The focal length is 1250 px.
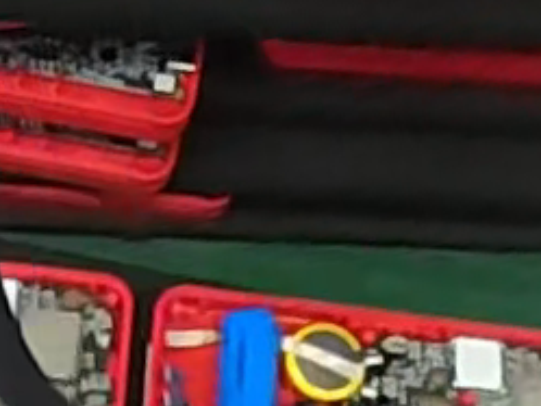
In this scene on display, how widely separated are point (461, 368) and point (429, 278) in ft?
0.238

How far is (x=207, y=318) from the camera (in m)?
0.326

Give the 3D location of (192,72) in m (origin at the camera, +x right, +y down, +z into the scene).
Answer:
(-0.021, -0.036, 0.341)

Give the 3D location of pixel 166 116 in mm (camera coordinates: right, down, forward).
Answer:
(-28, -23, 334)

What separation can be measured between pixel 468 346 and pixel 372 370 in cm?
2.7

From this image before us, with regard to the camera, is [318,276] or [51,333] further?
[318,276]

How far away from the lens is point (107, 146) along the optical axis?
0.352m

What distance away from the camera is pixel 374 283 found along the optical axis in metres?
0.398

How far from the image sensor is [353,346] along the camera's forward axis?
32.6cm

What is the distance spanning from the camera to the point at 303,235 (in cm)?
40.3

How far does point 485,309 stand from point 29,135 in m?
0.150

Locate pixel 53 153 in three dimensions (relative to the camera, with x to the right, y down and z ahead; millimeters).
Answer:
(-61, -14, 349)

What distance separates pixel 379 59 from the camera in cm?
36.5

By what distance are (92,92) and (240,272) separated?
0.292 ft

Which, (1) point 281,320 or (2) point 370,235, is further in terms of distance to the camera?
(2) point 370,235

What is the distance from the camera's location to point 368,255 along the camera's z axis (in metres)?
0.404

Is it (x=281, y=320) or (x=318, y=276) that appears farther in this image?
(x=318, y=276)

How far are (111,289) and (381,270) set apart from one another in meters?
0.110

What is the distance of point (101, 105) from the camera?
33.3cm

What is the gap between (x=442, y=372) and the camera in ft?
1.082
